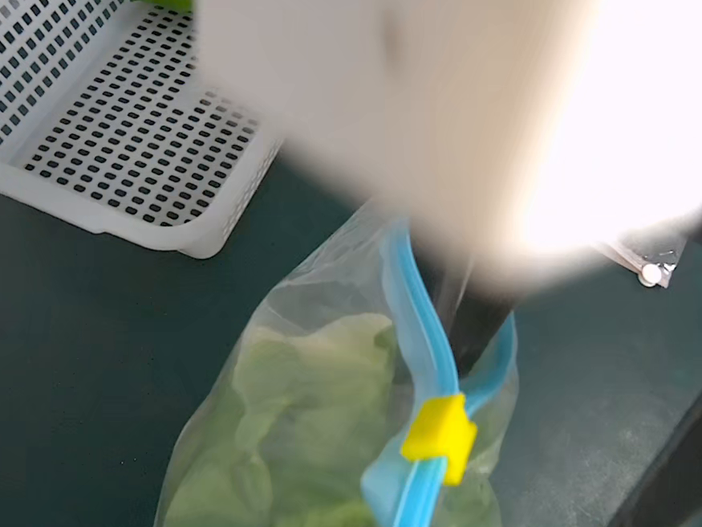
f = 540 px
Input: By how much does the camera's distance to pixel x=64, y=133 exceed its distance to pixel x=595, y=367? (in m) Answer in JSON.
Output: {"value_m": 0.081}
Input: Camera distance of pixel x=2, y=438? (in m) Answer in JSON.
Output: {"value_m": 0.385}
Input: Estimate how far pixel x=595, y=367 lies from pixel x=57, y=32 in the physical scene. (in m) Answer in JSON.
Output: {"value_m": 0.507}
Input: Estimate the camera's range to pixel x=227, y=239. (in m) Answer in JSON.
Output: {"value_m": 0.442}
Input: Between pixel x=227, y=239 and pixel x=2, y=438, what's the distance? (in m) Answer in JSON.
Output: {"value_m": 0.194}
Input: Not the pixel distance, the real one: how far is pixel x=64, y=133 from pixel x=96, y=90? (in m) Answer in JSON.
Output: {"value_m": 0.048}
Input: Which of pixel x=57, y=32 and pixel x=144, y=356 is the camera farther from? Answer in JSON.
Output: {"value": "pixel x=57, y=32"}
